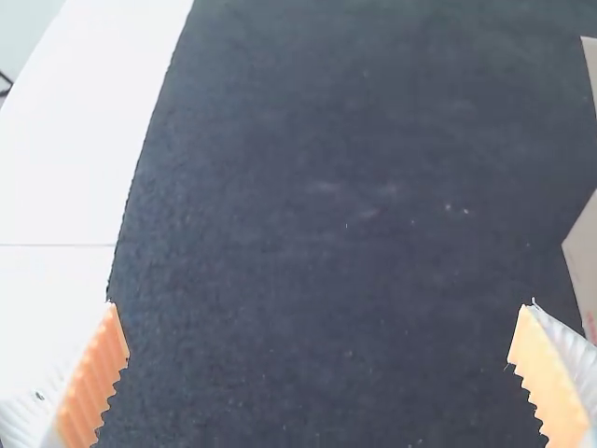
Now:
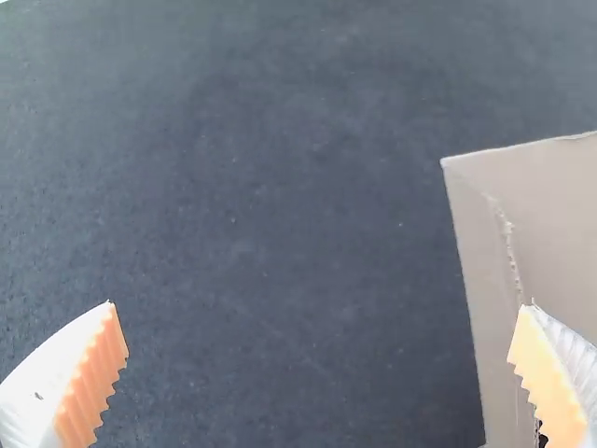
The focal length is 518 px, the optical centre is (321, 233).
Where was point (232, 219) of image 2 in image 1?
[454, 88]
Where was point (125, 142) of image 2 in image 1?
[379, 35]
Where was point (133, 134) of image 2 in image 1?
[384, 32]
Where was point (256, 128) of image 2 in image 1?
[468, 45]
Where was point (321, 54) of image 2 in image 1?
[506, 14]
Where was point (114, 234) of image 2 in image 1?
[375, 82]
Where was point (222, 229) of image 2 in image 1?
[448, 92]
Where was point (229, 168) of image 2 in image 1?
[451, 62]
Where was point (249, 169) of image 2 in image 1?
[464, 65]
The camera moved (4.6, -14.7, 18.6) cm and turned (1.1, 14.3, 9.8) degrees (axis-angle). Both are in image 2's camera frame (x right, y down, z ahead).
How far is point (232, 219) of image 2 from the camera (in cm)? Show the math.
Same point in image 1: (454, 88)
Lens distortion: too large to triangulate
Estimated depth ~ 35.6 cm
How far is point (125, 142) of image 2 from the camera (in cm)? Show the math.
Same point in image 1: (379, 35)
Lens distortion: too large to triangulate
Estimated depth ~ 38.7 cm
